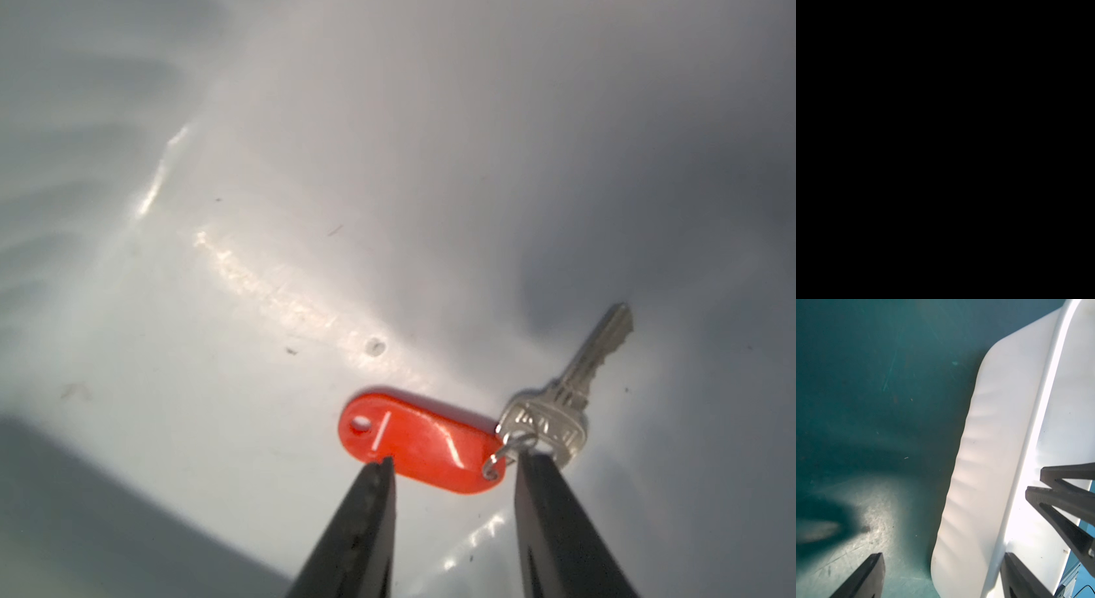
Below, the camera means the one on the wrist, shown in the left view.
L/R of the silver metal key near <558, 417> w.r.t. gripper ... Right.
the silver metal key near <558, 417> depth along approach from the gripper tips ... 2.8 cm.
